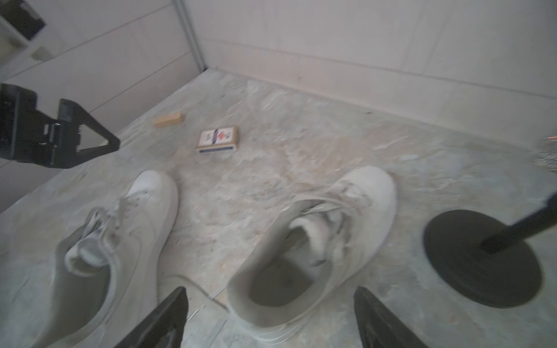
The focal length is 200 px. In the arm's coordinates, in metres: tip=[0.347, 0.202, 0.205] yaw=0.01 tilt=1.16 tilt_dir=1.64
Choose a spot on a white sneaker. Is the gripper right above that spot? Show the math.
White sneaker: at (130, 226)
Going straight down, the gripper lands at: (284, 322)
Offset right in the image: about -0.225 m
Offset up in the image: about 0.116 m
Image right, in the arm's axes = (cos(yaw), sin(yaw)) = (cos(0.01), sin(0.01)) = (1.000, 0.010)
Image up, in the arm's axes = (-sin(yaw), cos(yaw)) = (-0.010, 1.000)
Move = offset right * image right + offset up * image up = -0.225 * (1.000, 0.010) + 0.116 * (-0.010, 1.000) = (-0.226, 0.114) m
Target = tip + move = (0.347, 0.202) + (-0.226, 0.114) = (0.121, 0.316) m
Distance to move = sqrt((-0.226)^2 + 0.114^2) = 0.253 m
Lined up (within 0.02 m)? 0.253 >= 0.02, so no
